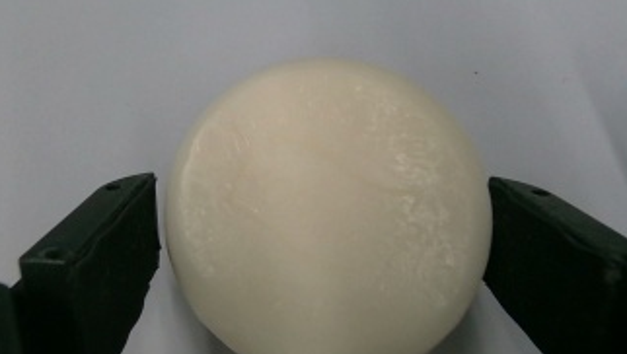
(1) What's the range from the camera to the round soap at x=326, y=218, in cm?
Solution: 7.8
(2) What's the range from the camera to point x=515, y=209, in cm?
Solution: 7.9
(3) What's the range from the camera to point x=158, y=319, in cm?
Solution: 10.8
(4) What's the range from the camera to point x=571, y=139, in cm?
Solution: 12.2
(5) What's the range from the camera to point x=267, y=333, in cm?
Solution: 7.4
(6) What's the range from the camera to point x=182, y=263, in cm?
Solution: 7.7
